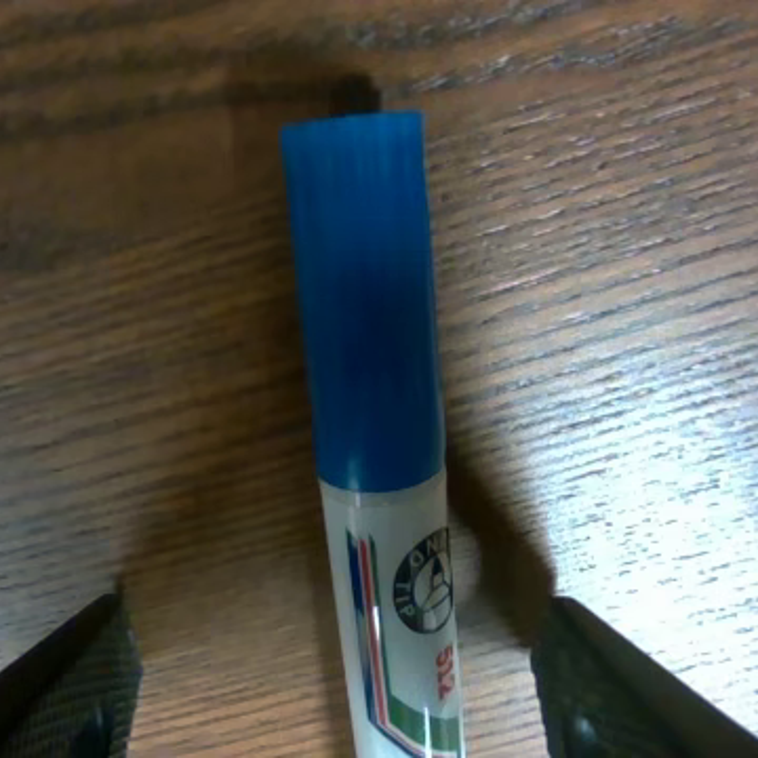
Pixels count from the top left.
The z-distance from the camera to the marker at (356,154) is 0.07 meters.
